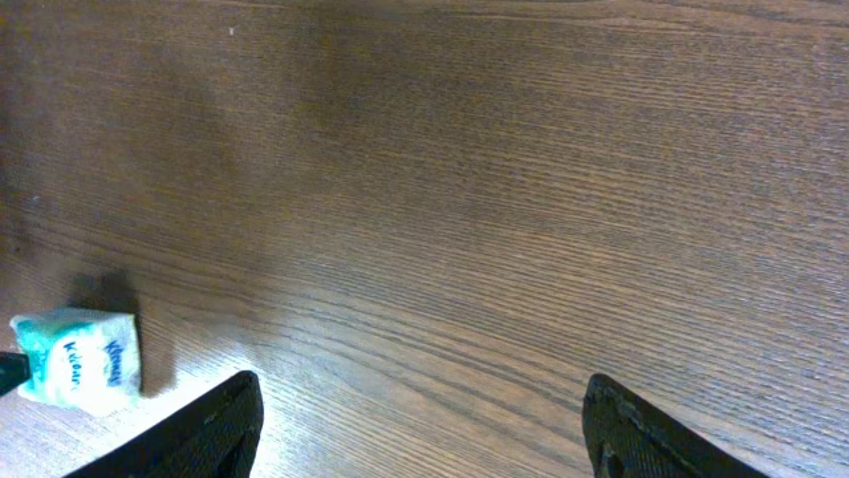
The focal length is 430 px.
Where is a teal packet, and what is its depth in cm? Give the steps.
Location: (77, 343)
Endpoints: (75, 308), (75, 406)
Size in the image = 406 − 308 = 98 px
Real size ≈ 5.5 cm
Distance from the camera = focal length × real size / size in the image = 430 × 5.5 / 98 = 24.1 cm
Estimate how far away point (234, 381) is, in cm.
8.5
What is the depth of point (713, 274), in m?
0.149
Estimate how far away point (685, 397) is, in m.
0.151
